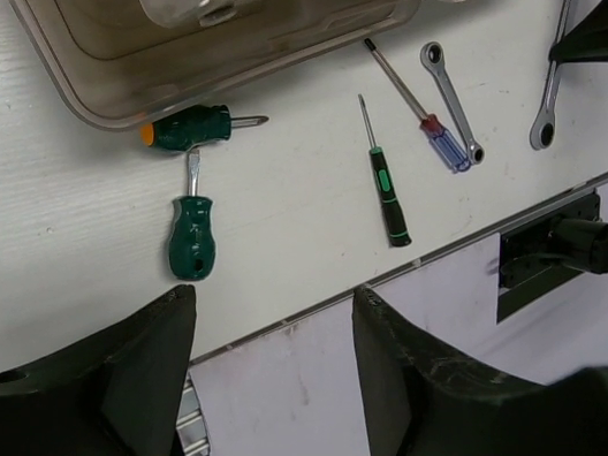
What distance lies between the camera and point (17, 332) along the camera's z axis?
0.288m

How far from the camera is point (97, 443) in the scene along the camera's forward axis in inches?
2.87

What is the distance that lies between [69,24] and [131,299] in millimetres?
185

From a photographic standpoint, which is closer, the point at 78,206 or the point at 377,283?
the point at 78,206

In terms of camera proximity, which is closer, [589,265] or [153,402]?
[153,402]

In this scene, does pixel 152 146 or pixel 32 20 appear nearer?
pixel 32 20

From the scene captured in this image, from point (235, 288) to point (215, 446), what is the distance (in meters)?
0.142

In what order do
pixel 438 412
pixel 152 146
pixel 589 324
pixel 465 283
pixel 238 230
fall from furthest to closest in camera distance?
pixel 589 324 > pixel 465 283 > pixel 238 230 > pixel 152 146 > pixel 438 412

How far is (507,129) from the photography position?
509 mm

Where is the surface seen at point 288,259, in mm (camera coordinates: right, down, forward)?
(-14, 27, 389)

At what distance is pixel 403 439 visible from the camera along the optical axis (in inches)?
3.19

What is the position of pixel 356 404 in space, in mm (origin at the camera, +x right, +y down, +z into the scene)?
(54, 183, 462)

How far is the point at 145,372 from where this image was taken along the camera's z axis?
9.7 centimetres

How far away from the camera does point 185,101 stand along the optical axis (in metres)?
0.228

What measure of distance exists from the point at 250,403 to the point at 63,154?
25.3 cm

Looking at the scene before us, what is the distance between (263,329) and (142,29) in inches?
9.76

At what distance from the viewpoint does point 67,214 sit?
292 millimetres

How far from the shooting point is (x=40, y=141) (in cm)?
27.7

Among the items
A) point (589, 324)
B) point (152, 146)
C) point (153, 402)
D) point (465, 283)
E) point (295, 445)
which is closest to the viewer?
point (153, 402)

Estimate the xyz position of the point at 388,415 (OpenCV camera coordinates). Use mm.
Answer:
(18, 40, 94)

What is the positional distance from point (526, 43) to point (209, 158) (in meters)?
0.381

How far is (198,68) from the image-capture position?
31.9 centimetres
